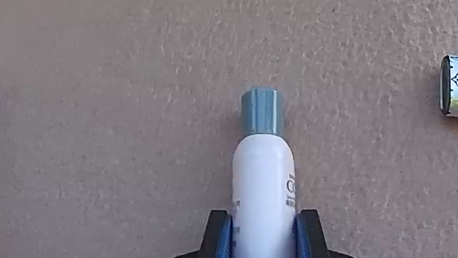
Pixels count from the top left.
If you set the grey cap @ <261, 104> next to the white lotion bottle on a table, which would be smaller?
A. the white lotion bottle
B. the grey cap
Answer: B
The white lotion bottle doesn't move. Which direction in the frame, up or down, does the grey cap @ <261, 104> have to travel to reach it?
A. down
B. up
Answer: A
